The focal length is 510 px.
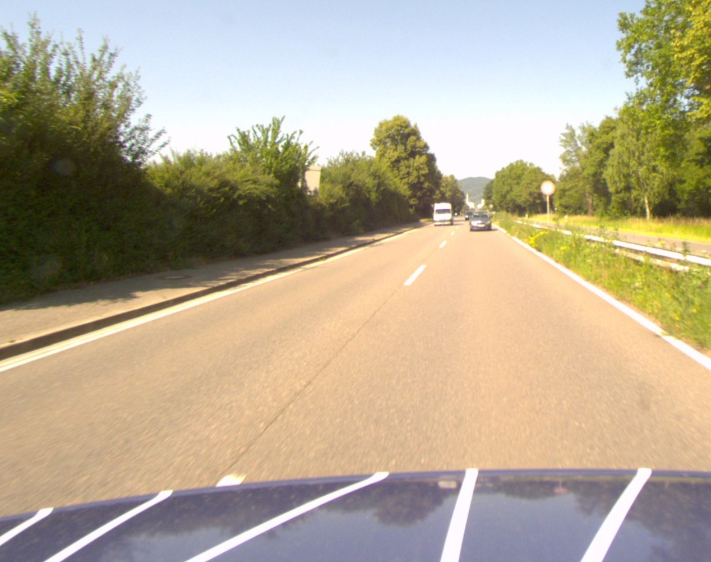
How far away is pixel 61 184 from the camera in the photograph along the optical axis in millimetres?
12057

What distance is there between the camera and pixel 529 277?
40.1ft

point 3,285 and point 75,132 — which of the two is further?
point 75,132

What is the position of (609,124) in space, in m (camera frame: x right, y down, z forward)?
(26.73, -16.29, 48.02)

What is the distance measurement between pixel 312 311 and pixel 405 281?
357 centimetres

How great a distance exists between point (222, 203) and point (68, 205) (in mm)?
5258

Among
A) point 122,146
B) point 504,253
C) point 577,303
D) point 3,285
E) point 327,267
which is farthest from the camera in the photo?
point 504,253

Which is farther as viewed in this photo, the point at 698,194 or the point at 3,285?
the point at 698,194

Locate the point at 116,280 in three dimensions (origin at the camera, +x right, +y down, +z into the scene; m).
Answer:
(-5.15, -0.11, 13.26)

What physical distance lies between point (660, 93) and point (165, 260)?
30447mm

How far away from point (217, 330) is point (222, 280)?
5503mm

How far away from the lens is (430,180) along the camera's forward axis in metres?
72.4

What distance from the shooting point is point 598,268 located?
10667 millimetres

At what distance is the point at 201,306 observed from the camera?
36.3 ft

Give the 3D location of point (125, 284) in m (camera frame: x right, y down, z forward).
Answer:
(-4.99, -0.03, 13.33)

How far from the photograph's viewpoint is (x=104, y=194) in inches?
513

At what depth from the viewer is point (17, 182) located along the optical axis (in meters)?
11.5

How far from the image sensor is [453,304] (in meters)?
9.09

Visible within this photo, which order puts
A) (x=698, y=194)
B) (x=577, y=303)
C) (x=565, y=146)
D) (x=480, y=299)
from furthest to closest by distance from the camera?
(x=565, y=146), (x=698, y=194), (x=480, y=299), (x=577, y=303)

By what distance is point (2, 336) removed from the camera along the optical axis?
8.55m

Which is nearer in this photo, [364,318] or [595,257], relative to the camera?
[364,318]

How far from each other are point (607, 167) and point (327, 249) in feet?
129

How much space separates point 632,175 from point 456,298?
1634 inches
